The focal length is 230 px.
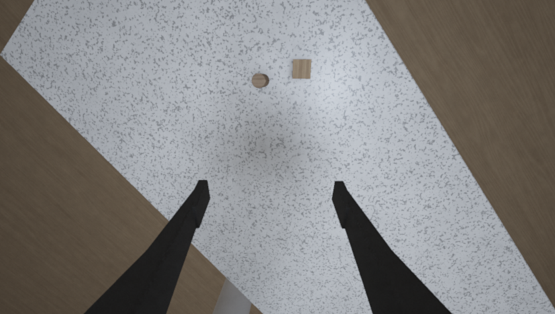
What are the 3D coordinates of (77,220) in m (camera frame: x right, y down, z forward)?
(-1.399, 0.447, 1.595)

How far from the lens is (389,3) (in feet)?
3.311

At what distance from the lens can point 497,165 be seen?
46.77 inches

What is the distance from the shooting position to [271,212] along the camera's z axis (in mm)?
438

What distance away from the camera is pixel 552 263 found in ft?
4.387

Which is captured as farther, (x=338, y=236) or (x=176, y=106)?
(x=338, y=236)

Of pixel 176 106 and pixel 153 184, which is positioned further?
pixel 153 184

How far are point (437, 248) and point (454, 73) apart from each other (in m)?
1.003

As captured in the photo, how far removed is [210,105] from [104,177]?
4.846ft

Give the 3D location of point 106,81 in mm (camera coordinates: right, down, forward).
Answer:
(-290, -128, 387)

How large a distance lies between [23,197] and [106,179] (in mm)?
687

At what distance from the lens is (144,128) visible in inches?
16.06

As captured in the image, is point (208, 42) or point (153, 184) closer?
point (208, 42)

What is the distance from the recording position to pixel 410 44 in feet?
3.450

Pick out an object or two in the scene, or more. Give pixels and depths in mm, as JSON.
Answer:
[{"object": "cylinder", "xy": [260, 80], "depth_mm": 320}, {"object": "block", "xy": [301, 69], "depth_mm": 326}]

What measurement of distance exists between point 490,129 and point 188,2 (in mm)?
1431

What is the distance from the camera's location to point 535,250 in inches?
52.01

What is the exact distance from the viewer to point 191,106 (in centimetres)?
38.6
